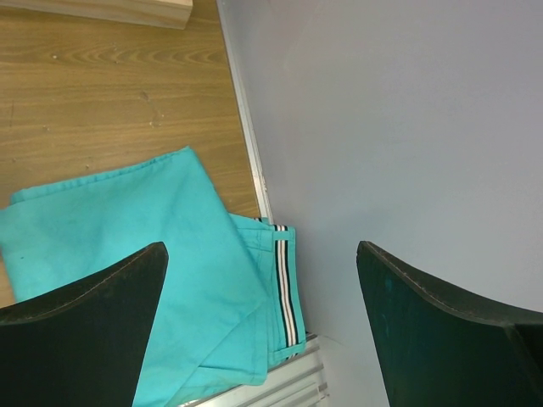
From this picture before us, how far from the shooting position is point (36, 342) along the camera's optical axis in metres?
0.068

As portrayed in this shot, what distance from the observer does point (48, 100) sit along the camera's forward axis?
383mm

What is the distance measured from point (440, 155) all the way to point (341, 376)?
1.104ft

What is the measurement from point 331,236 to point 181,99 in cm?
27.4

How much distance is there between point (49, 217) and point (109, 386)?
293 millimetres

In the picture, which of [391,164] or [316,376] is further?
[316,376]

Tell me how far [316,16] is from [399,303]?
372mm

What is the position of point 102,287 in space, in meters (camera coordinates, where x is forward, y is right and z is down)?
(0.094, -0.049, 0.024)

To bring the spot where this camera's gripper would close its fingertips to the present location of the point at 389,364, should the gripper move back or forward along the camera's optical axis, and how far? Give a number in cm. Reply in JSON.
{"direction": "back", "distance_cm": 4.1}

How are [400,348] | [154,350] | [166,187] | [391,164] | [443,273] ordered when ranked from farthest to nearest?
[166,187] > [154,350] > [391,164] > [443,273] > [400,348]

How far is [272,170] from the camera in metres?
0.504

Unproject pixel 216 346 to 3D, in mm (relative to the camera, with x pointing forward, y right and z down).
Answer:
(402, -69, 171)

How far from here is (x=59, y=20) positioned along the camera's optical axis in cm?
39.8

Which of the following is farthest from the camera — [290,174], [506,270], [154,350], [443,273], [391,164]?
[290,174]

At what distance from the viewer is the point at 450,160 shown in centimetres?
27.3

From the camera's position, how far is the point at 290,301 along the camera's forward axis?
459 millimetres

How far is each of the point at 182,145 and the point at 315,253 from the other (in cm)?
23.2

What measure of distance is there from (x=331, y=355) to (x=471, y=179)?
0.323 meters

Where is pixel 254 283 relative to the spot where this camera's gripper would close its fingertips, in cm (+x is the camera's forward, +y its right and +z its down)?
(27.2, -1.9, 7.9)

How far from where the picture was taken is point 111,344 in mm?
99

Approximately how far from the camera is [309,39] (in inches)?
15.52

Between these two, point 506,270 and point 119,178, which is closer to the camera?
point 506,270

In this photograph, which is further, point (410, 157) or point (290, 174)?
point (290, 174)

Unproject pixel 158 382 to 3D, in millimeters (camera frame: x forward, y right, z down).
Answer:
(367, -129, 198)

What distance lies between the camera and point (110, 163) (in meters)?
0.406

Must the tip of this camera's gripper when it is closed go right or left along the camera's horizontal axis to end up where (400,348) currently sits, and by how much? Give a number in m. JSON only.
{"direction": "right", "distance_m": 0.044}

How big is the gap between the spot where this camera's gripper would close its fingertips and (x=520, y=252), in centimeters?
20.8
